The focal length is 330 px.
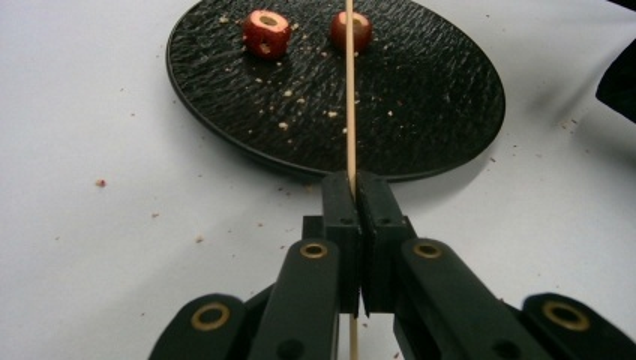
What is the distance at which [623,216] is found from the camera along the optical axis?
0.182 meters

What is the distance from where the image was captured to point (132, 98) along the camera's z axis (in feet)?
0.616

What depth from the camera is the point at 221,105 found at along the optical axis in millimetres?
166

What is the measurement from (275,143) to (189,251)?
0.200 ft

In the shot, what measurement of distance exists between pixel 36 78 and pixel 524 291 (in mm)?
282

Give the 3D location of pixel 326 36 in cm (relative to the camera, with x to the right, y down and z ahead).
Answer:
(0.7, -10.5, 23.8)

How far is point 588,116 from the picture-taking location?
0.239 metres

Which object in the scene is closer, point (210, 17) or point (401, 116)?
point (401, 116)

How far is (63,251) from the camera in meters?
0.130

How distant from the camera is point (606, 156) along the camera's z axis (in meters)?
0.212

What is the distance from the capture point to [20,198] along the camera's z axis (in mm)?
141

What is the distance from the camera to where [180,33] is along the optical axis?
0.194 m

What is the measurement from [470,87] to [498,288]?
0.128 m

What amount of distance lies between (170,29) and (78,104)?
0.092 meters

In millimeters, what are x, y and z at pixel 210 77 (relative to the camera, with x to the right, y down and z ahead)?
(-60, -58, 183)

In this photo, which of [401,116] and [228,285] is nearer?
[228,285]

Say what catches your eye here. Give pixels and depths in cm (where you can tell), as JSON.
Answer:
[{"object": "plate", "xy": [420, 98], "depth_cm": 20.6}, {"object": "skewer", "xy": [348, 105]}]

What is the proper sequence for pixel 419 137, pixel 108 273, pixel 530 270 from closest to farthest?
1. pixel 108 273
2. pixel 530 270
3. pixel 419 137
